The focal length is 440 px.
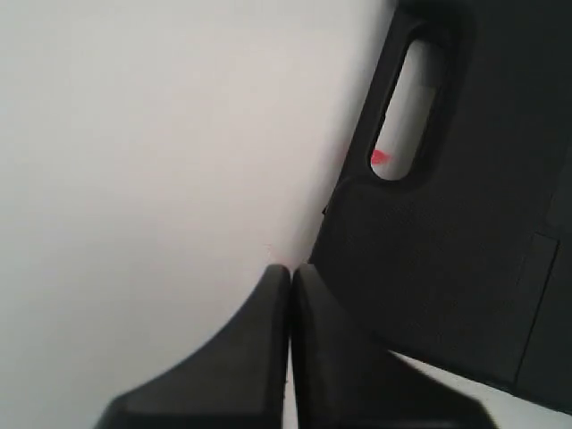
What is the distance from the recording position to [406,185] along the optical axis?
238 millimetres

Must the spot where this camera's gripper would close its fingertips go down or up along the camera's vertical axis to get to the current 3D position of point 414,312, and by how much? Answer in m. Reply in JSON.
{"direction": "down", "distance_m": 0.026}

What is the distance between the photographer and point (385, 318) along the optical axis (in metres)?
0.230

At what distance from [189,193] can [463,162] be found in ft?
0.607

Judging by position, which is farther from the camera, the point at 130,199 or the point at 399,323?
the point at 130,199

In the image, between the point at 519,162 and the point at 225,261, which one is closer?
the point at 519,162

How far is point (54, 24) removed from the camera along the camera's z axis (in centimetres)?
35.2

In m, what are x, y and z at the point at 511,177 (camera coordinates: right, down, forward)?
(0.114, -0.010, 0.225)

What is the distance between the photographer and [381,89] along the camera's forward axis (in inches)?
10.02

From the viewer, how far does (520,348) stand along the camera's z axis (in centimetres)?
21.6

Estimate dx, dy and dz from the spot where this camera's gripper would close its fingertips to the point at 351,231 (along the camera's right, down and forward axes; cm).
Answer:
(3.4, -1.4, 11.8)

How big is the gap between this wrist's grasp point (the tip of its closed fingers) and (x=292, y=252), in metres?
0.181

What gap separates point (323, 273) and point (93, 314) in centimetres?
18.5

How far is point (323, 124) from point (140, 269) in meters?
0.167

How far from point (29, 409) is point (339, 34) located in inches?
13.82

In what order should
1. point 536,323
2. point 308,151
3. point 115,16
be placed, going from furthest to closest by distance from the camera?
point 115,16 > point 308,151 > point 536,323

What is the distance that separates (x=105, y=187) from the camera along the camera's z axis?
33.1 centimetres

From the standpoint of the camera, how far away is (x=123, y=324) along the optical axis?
317 millimetres

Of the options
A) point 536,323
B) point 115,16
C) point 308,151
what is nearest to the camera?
point 536,323

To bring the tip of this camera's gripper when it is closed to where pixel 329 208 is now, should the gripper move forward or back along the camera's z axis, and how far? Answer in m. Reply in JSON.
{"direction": "forward", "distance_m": 0.125}

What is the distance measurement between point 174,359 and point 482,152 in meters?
0.238

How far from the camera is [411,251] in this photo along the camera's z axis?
0.230m

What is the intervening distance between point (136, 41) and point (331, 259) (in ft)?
0.752

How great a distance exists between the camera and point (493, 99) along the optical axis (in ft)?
0.758

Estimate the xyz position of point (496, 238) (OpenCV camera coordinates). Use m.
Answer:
(0.106, 0.021, 0.223)

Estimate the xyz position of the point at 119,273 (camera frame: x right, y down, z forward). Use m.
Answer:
(-0.120, 0.056, 0.322)

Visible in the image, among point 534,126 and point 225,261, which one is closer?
point 534,126
